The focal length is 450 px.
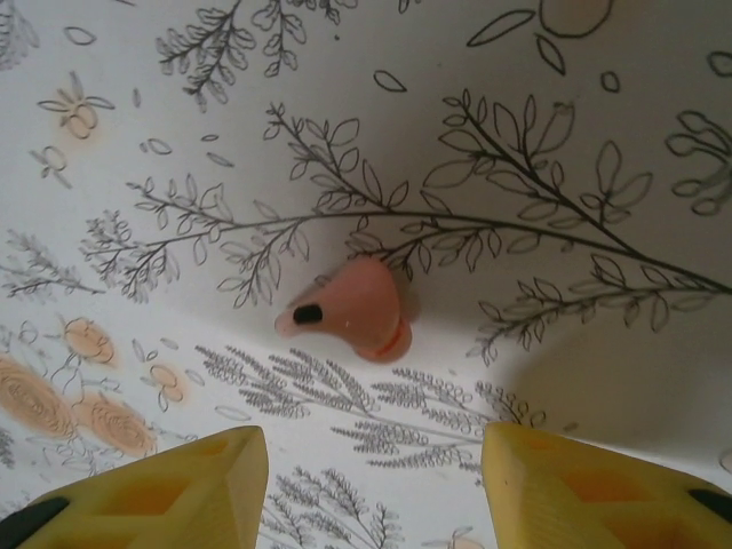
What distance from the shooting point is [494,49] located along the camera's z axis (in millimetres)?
65

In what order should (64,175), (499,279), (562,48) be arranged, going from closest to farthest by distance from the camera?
(562,48) → (499,279) → (64,175)

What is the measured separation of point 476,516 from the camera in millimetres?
118

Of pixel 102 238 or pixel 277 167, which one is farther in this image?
pixel 102 238

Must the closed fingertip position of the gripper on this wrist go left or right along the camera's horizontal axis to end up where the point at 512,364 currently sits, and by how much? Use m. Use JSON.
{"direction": "right", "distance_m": 0.028}

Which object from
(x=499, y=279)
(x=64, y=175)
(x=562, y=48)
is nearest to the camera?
(x=562, y=48)

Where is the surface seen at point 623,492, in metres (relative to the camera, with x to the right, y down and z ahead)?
(0.039, 0.034, 0.068)

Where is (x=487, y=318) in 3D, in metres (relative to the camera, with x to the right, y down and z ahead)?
(0.023, 0.009, 0.088)

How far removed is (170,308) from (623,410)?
0.350 feet

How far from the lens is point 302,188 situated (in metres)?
0.086

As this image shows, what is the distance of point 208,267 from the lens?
0.103 metres

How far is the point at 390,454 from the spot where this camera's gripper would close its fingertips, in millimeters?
26

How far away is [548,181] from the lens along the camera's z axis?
0.235ft

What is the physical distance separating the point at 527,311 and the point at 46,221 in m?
0.117

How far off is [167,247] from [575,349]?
0.299ft

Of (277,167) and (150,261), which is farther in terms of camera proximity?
(150,261)

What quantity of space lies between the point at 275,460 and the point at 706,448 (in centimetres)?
10.8

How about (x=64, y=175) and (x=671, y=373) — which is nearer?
(x=671, y=373)

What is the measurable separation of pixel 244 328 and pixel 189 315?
16 mm

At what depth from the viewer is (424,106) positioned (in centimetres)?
7.2

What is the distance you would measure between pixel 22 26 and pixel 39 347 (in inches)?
3.91

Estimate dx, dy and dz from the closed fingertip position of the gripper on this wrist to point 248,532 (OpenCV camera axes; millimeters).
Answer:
(-23, 12, -12)

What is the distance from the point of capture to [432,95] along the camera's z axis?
71 millimetres

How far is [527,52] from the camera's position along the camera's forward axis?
6.4 cm

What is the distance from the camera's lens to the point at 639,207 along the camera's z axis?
0.069m

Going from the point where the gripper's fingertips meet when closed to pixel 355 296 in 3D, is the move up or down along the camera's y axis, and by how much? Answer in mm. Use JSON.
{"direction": "up", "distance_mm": 31}

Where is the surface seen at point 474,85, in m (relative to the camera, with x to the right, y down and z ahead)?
(0.016, -0.029, 0.068)
